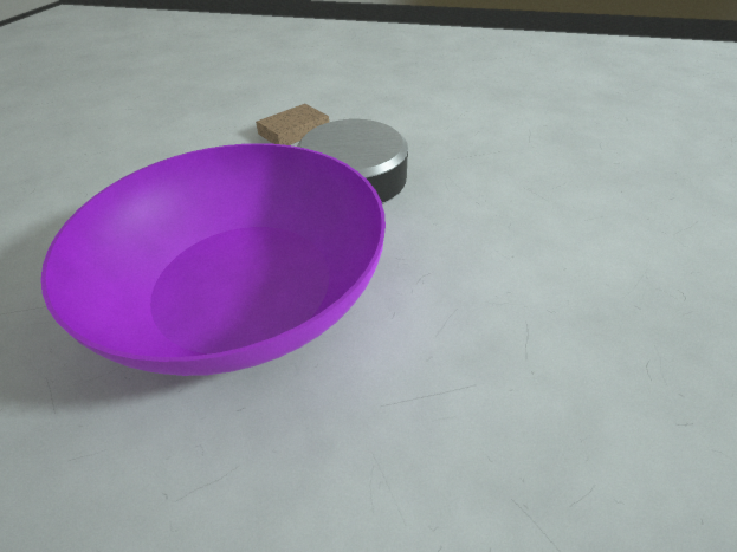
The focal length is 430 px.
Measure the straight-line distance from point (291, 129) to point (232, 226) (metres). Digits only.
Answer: 0.130
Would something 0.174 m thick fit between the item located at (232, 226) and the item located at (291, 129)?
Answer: No.
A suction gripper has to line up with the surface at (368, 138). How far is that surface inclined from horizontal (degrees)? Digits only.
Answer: 0
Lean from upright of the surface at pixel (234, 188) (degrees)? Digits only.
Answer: 40
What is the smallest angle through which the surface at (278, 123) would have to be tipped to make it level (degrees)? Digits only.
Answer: 0
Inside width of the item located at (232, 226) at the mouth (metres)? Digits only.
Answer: 0.173
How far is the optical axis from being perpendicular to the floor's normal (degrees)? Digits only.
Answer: 45
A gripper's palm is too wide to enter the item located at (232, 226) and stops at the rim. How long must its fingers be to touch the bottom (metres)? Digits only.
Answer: 0.045
